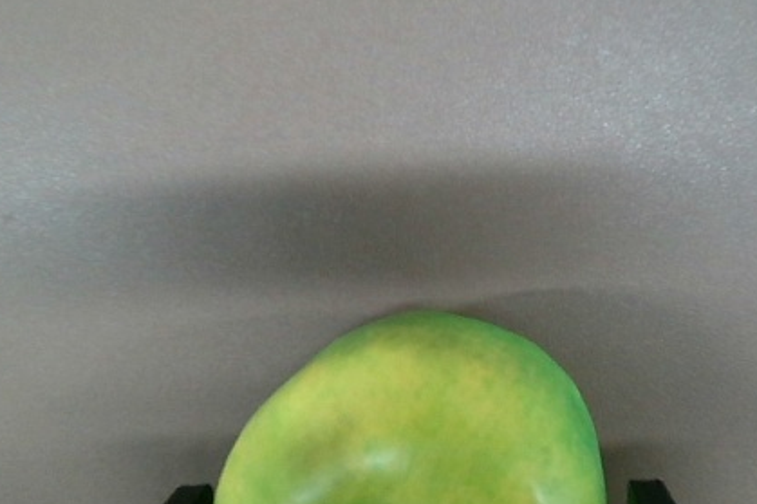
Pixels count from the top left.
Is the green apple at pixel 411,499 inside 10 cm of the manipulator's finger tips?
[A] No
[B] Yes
B
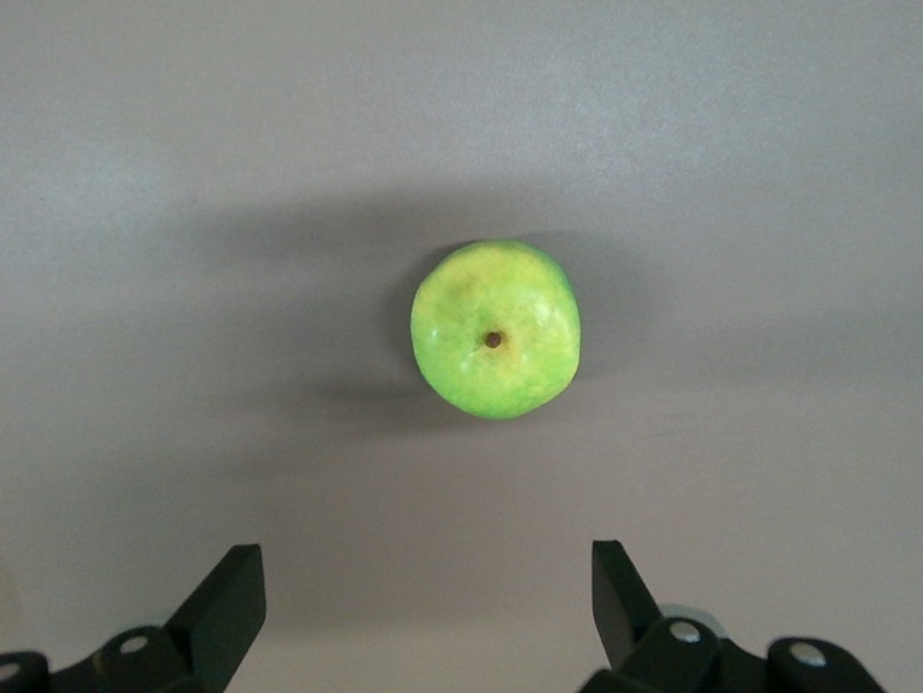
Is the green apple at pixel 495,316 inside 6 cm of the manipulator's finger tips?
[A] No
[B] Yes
A
